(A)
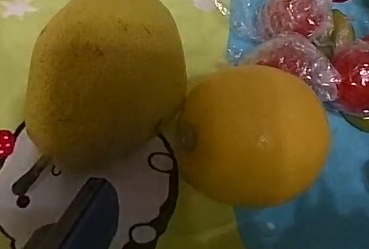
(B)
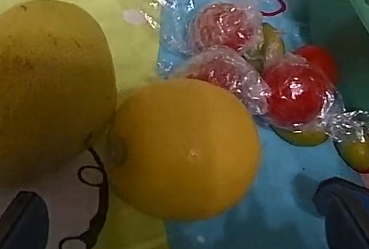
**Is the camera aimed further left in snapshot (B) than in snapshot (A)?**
No

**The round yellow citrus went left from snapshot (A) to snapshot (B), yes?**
Yes

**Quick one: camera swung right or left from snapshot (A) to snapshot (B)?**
Right

